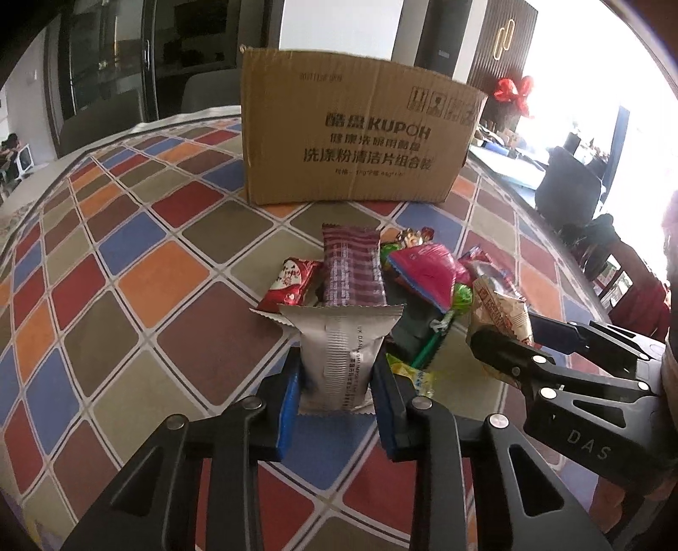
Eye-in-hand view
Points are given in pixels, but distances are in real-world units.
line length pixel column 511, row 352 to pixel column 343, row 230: 14 cm
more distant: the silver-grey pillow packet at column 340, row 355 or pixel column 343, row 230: pixel column 343, row 230
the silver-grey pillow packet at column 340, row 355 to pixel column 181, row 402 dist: 10 cm
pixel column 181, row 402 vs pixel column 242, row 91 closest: pixel column 181, row 402
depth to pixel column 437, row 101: 18 cm
